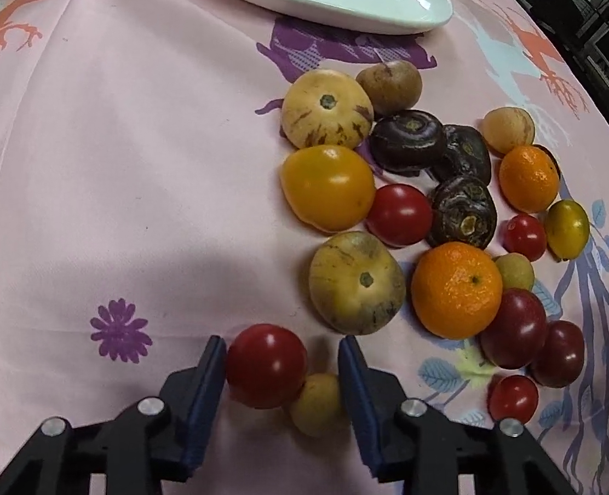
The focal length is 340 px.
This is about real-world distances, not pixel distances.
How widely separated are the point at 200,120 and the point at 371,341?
5.49 inches

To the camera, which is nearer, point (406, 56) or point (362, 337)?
point (362, 337)

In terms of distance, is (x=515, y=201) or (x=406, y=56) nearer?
(x=515, y=201)

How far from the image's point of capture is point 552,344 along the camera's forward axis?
146 mm

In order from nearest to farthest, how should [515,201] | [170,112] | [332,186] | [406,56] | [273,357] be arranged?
[273,357] < [332,186] < [170,112] < [515,201] < [406,56]

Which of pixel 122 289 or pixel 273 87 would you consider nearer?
pixel 122 289

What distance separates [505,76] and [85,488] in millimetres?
417

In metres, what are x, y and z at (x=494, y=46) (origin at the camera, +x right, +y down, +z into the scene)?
(0.224, -0.233, 0.293)

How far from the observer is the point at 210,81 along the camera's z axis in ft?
0.569

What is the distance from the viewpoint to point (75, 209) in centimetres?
13.0

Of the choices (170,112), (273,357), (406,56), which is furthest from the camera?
(406,56)

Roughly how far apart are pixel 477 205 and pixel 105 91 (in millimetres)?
213

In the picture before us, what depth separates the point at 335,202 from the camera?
0.138 metres

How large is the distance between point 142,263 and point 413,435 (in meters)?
0.120

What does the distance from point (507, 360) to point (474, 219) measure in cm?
7.3

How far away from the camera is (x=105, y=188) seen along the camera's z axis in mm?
137

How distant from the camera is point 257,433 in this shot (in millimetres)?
119

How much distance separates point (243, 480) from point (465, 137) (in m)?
0.215

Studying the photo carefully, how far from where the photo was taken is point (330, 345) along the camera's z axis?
141 mm

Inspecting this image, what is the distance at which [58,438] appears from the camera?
0.052m

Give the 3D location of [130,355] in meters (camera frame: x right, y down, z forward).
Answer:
(-0.069, 0.043, 0.117)

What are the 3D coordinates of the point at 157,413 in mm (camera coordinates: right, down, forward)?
(-35, 40, 67)

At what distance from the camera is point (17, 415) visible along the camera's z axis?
0.091 metres
